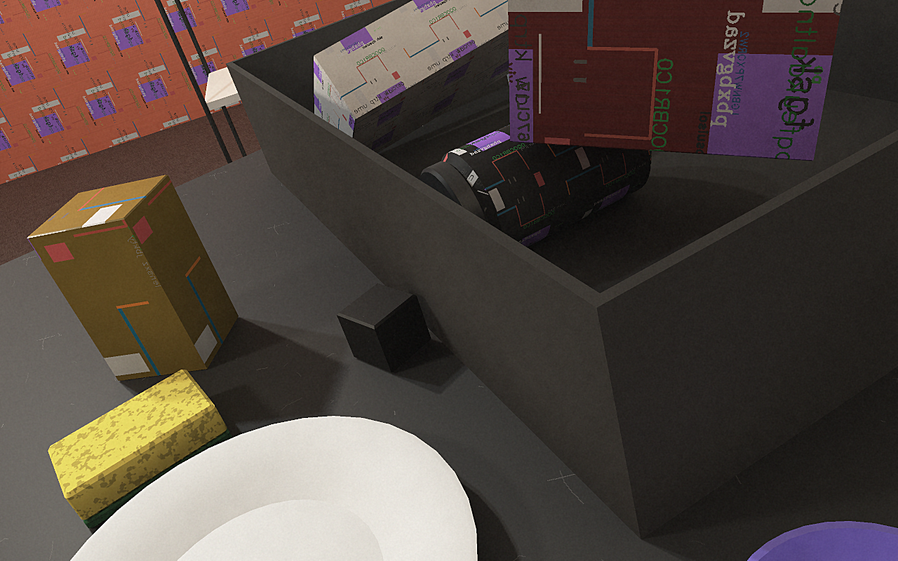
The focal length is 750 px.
The box @ (410, 67) has a depth from the camera of 604 mm.
Comparing pixel (613, 210) and the sponge @ (135, 446), the more distant object is pixel (613, 210).
Given pixel (547, 391) and the cube @ (384, 327), the farther one from the lens is the cube @ (384, 327).
Pixel (377, 263) is at a depth of 527 mm.
